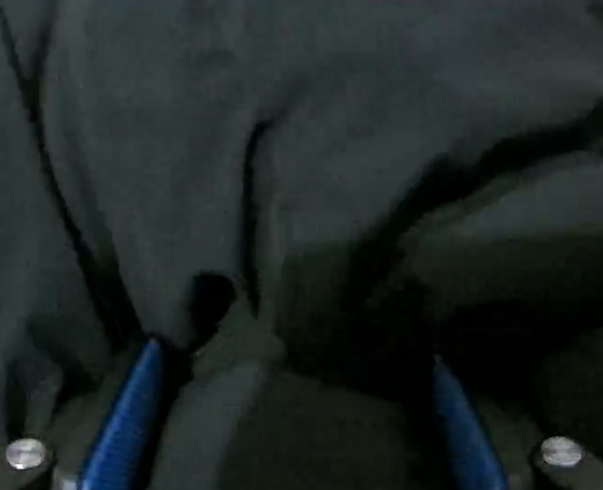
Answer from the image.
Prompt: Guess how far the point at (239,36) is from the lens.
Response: From the viewpoint of this photo, the point at (239,36) is 0.117 metres away.

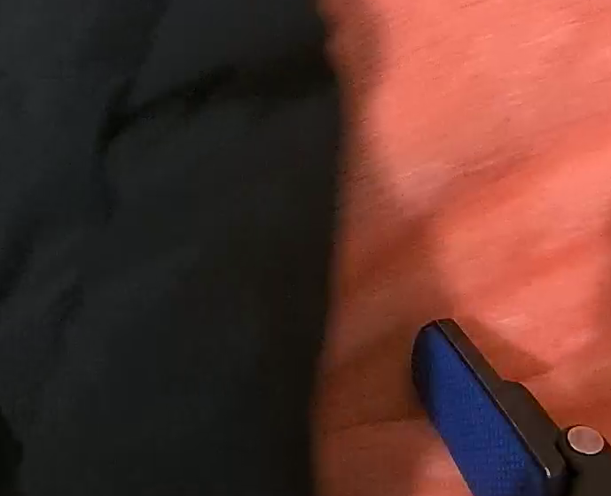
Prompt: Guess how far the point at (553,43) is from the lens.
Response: From the viewpoint of this photo, the point at (553,43) is 0.116 metres away.

